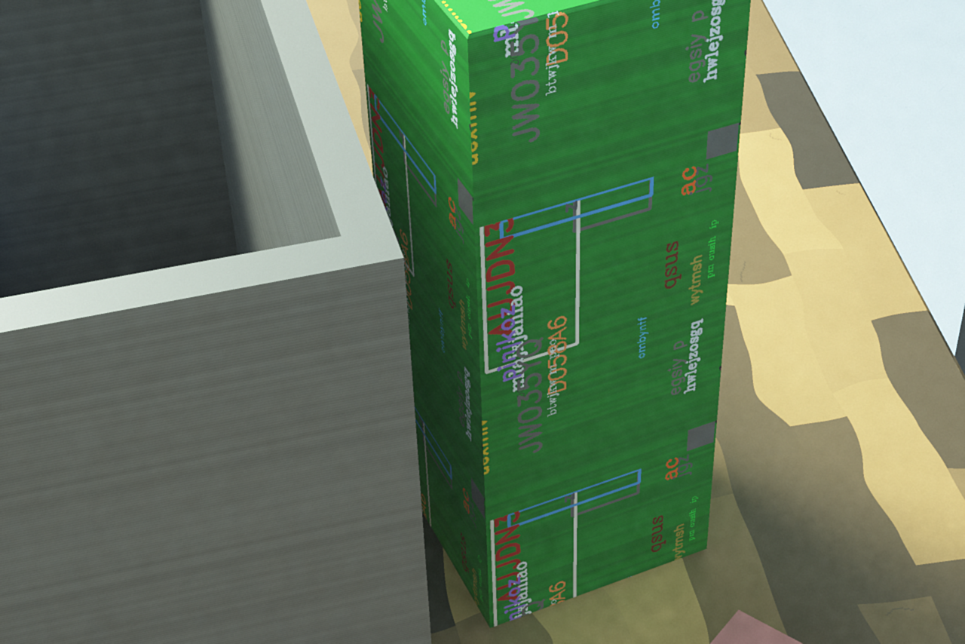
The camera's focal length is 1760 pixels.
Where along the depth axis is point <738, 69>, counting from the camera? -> That's 43.2cm.
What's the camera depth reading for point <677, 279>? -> It's about 46.8cm away.
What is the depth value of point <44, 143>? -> 60.8cm.
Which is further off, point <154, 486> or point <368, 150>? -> point <368, 150>
